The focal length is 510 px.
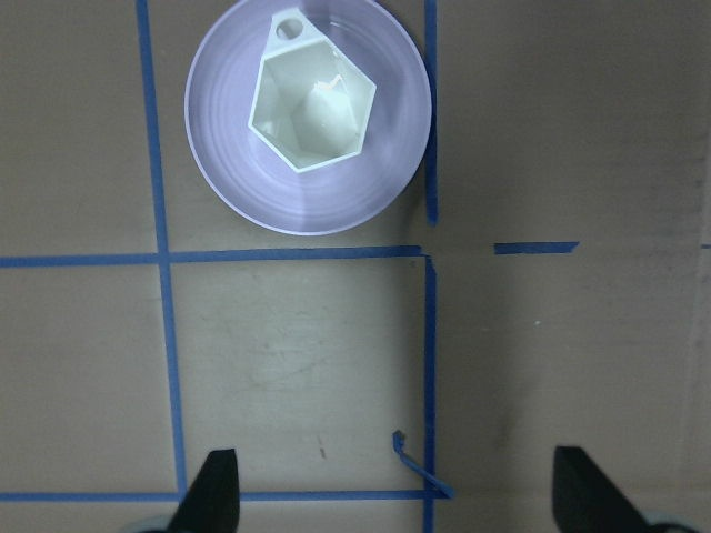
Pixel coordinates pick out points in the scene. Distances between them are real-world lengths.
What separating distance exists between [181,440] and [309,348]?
15.6cm

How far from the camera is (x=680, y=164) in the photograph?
441 mm

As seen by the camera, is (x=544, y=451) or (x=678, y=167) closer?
(x=678, y=167)

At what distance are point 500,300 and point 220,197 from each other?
26.1 cm

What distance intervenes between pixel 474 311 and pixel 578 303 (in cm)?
9.3

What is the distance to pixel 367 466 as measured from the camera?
1.630 feet

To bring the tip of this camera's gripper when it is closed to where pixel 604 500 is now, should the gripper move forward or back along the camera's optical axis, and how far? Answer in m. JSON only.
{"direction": "back", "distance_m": 0.043}

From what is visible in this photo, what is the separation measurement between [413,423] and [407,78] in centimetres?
31.1

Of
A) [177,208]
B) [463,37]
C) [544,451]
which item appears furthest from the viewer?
[544,451]

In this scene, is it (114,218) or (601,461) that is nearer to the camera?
(114,218)

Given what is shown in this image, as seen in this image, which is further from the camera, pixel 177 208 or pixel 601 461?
pixel 601 461

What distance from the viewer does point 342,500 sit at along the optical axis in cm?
50.3

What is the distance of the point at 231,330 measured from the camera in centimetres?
47.5

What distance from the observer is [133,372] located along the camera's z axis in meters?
0.48

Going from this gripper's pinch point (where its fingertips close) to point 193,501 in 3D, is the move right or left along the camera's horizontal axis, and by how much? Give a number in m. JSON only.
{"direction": "left", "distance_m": 0.049}

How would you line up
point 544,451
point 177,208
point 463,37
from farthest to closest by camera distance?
point 544,451, point 177,208, point 463,37

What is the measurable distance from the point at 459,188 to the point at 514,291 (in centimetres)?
10.6

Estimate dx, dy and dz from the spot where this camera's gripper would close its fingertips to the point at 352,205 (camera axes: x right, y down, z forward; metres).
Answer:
(-0.018, -0.110, 0.281)

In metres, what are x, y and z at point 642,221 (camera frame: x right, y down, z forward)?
(0.248, -0.039, 0.450)

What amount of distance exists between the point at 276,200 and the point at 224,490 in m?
0.34

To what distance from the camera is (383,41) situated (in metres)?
0.41

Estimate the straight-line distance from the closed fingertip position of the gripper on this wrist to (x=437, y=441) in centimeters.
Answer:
35.3

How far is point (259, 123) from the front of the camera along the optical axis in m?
0.38

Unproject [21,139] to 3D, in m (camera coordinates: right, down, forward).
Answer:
(-0.296, -0.111, 0.447)

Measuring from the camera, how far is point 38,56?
1.426ft

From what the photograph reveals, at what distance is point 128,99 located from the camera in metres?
0.44

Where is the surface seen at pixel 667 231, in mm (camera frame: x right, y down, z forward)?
(270, -30, 451)
